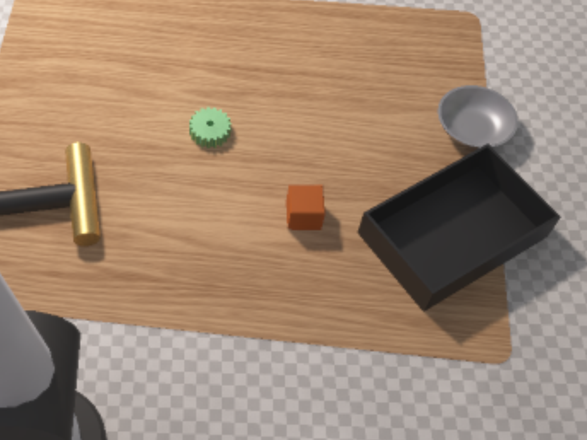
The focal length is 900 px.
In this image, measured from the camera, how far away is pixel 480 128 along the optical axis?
100.8 cm

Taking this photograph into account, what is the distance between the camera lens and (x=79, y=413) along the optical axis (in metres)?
0.767

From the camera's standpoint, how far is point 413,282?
34.59 inches

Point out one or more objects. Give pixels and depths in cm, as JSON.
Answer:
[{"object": "block", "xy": [304, 207], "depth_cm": 89.9}, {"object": "tray", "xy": [456, 225], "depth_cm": 94.2}, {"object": "gear", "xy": [210, 127], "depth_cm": 96.1}, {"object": "bowl", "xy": [476, 116], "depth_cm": 101.6}]

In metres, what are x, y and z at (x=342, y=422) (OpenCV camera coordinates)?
(0.041, 0.179, 0.828)

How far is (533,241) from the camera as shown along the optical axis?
0.928m

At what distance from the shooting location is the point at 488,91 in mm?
1012

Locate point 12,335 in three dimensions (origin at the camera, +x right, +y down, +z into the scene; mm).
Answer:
(-171, 71, 537)

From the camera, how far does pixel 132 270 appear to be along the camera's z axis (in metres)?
0.881

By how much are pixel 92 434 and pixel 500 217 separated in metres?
0.460

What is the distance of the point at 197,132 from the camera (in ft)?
3.135

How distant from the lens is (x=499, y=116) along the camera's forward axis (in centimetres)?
101.2
